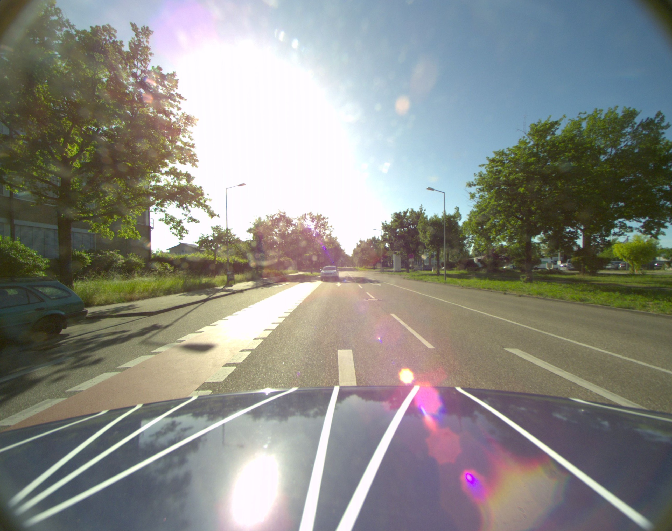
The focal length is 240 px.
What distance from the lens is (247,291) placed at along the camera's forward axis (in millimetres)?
17084

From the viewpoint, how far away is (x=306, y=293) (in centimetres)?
1458

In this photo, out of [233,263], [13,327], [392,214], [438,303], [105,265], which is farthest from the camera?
[392,214]

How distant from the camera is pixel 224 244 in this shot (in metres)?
21.6

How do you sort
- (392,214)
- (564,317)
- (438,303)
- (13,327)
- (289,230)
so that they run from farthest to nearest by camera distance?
1. (289,230)
2. (392,214)
3. (438,303)
4. (564,317)
5. (13,327)

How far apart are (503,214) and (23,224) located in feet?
98.1

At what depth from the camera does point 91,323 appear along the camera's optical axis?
24.8 feet

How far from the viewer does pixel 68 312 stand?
5955 mm

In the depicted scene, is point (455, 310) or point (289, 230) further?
point (289, 230)

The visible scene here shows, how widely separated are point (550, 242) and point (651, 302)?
4793 millimetres

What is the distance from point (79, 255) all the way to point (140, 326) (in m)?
12.8

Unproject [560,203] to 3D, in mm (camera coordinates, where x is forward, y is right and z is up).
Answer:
(11905, 11242, 3239)

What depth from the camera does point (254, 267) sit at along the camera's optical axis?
40226 mm

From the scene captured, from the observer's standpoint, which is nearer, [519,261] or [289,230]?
[519,261]

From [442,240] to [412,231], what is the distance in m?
9.05

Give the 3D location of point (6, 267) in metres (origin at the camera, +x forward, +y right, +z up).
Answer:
(10.32, -14.48, 0.02)

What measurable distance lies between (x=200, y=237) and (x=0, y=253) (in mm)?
11834

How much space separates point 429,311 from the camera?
27.8ft

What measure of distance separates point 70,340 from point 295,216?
42161mm

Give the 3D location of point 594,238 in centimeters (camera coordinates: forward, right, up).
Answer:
(1209, 1318, 150)

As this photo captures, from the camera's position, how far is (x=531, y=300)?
11.7 meters

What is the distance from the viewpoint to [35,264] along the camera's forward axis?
11.2 meters

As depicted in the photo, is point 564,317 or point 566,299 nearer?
point 564,317
